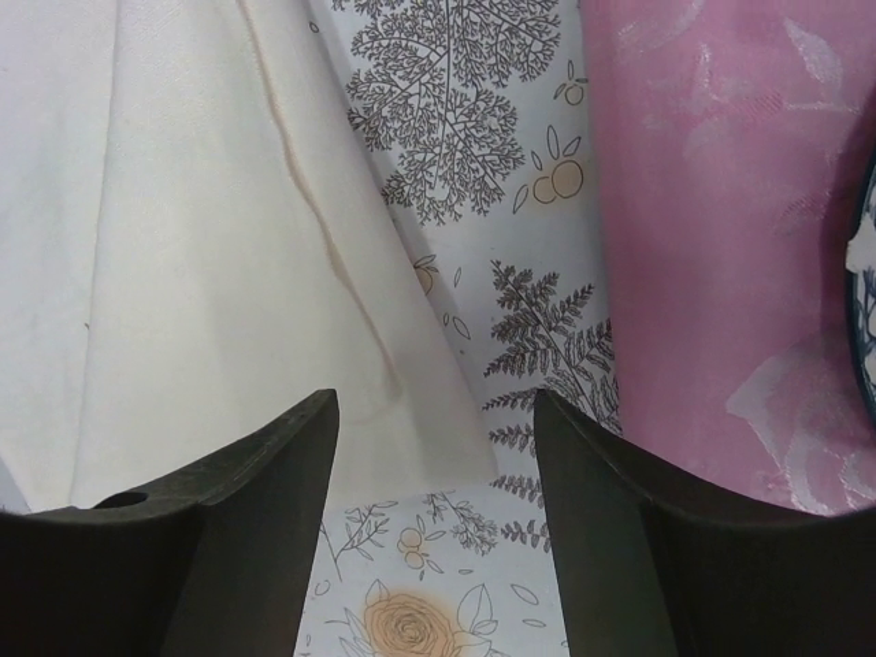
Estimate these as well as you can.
[request] Is the pink placemat at column 734, row 122 left or right of the gripper, and by how much?
1) left by 8 cm
2) right by 8 cm
[reply] 2
[request] Is the cream-white soft cloth napkin at column 196, row 215 left or right of the gripper, and by how much?
1) right by 9 cm
2) left by 9 cm
[reply] 2
[request] tcp to the cream-white soft cloth napkin at column 196, row 215 along the approach axis, how far
1) 6 cm
2) 8 cm
3) 12 cm
[reply] 2
